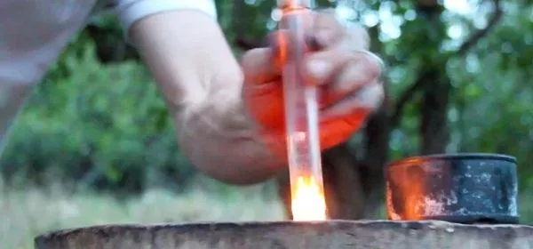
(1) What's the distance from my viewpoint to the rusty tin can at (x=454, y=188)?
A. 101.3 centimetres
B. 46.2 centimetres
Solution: A
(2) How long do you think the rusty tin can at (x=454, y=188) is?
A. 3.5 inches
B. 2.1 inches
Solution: A
